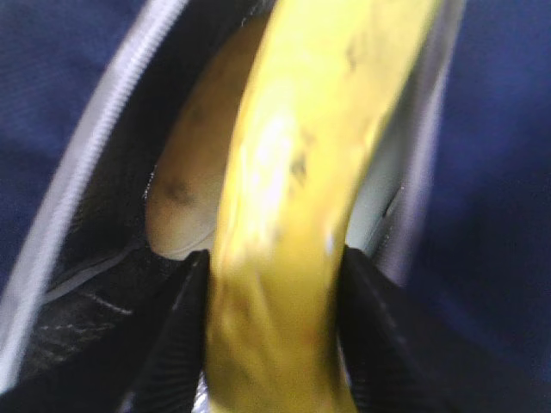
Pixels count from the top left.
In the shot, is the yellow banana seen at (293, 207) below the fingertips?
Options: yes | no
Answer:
no
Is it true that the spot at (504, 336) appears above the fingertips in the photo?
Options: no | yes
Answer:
no
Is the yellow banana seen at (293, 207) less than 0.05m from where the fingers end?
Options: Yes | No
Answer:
Yes
